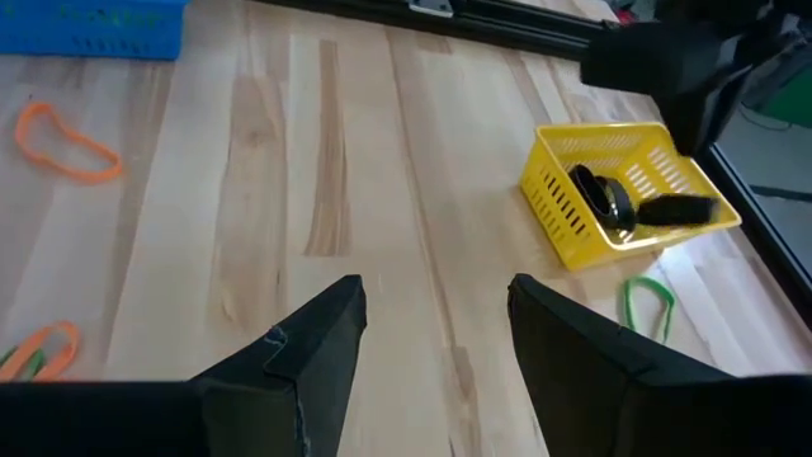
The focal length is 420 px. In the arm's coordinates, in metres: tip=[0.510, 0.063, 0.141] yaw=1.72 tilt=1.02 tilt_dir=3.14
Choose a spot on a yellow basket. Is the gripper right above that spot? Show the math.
Yellow basket: pixel (627, 151)
Spot straight below the gripper: (358, 417)
Error right in the image ≈ 0.232 m
Error up in the image ≈ 0.237 m
Image right, in the arm's axes = (cos(yaw), sin(yaw)) = (cos(1.72), sin(1.72)) = (-0.149, 0.989)
Image up, in the arm's axes = (-sin(yaw), cos(yaw)) = (-0.989, -0.149)
Move = error right × image right + error up × image up = 0.232 × (-0.149, 0.989) + 0.237 × (-0.989, -0.149) = (-0.269, 0.194) m
Goal = tip + move = (0.510, 0.063) + (-0.269, 0.194) = (0.241, 0.257) m
Distance to move = √((-0.269)² + 0.194²) = 0.332 m
Lined up (within 0.02 m)? 0.332 ≥ 0.02, so no
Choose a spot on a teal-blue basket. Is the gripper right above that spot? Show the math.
Teal-blue basket: pixel (131, 29)
Spot straight below the gripper: (358, 417)
Error right in the image ≈ -0.187 m
Error up in the image ≈ 0.234 m
Image right, in the arm's axes = (cos(yaw), sin(yaw)) = (cos(1.72), sin(1.72)) = (-0.149, 0.989)
Image up, in the arm's axes = (-sin(yaw), cos(yaw)) = (-0.989, -0.149)
Move = error right × image right + error up × image up = -0.187 × (-0.149, 0.989) + 0.234 × (-0.989, -0.149) = (-0.204, -0.220) m
Goal = tip + move = (0.510, 0.063) + (-0.204, -0.220) = (0.306, -0.157) m
Distance to move = √((-0.204)² + (-0.220)²) = 0.300 m
Lined up (within 0.02 m)? 0.300 ≥ 0.02, so no
